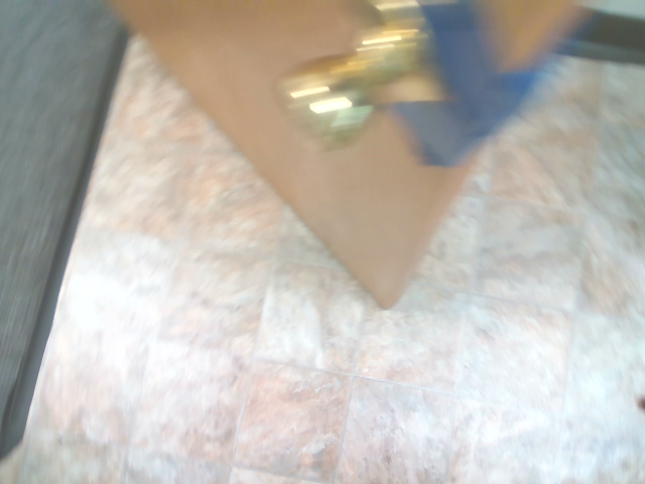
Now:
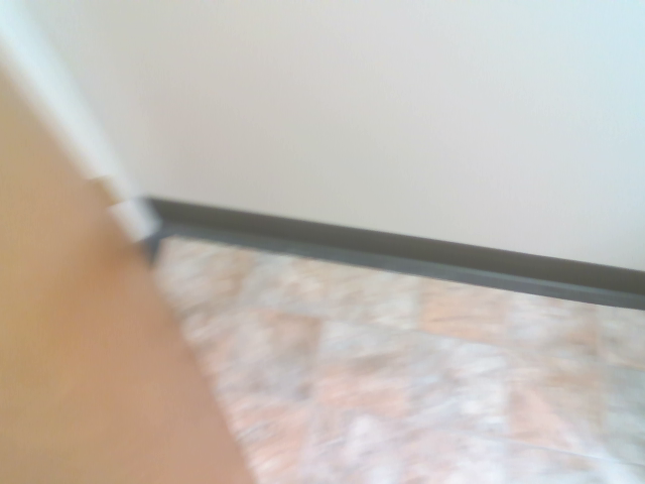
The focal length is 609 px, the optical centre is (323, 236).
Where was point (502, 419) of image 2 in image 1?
[492, 177]
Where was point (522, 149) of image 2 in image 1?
out of view
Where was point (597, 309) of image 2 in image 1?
[604, 65]
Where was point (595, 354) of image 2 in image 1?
[596, 112]
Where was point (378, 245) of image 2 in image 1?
out of view
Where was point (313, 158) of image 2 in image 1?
out of view
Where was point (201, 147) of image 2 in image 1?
out of view
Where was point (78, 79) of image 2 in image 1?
out of view
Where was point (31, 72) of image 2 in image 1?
out of view
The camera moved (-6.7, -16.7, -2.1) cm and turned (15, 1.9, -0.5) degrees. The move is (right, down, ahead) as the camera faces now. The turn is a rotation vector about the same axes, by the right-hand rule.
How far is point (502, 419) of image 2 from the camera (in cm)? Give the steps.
Match in image 1: (492, 177)
Lens distortion: small
Without the rotation = (492, 177) rotated by (-15, -1.9, 0.5) degrees = (472, 339)
Parallax in y = 339 - 419 = -80 px
Pixels from centre = 339 - 236 = 103 px
Depth = (focal length * move down - pixels from centre * move ahead) / parallax = (609 * (-16.7) - 103 * (-2.1)) / (-80) = (-10170.3 - (-216.3)) / (-80) = -9954 / (-80) = 124.4 cm
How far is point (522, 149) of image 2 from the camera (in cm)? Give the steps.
Match in image 1: out of view, so can't triangulate
Depth by eye ~ 105.7 cm
